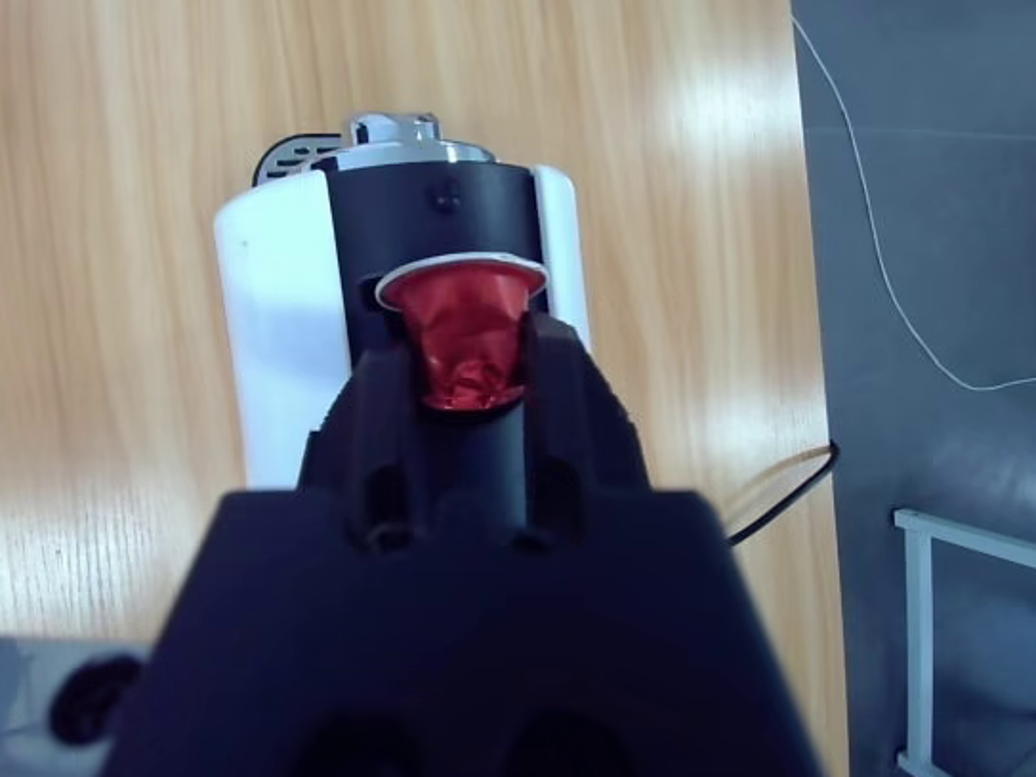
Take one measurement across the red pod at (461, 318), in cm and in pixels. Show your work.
Real size ≈ 3.2 cm
Edges: (461, 254), (461, 409)
Size in the image = 409 - 254 = 155 px
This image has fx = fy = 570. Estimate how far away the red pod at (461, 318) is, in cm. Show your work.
Distance from the camera = focal length × real size / size in the image = 570 × 3.2 / 155 = 11.8 cm
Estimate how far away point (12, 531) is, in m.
0.28
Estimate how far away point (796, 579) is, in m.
0.44
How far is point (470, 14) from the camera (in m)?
0.35
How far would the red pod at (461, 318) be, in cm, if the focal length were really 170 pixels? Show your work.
Distance from the camera = focal length × real size / size in the image = 170 × 3.2 / 155 = 3.5 cm
